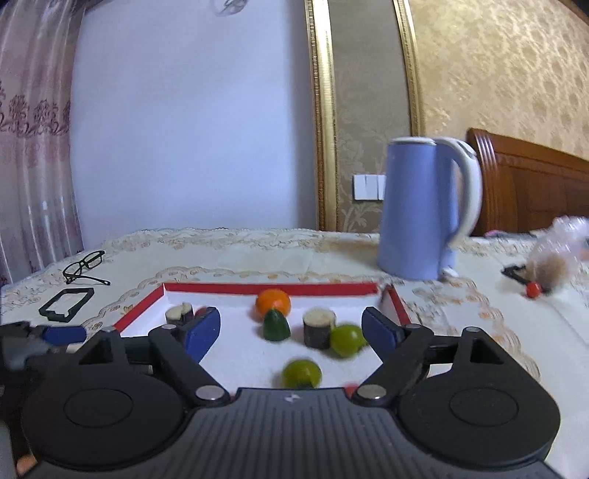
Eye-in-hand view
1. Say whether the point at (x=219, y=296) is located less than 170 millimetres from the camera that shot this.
No
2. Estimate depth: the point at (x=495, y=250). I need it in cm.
~52.0 centimetres
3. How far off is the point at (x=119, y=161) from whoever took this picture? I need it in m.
~1.050 metres
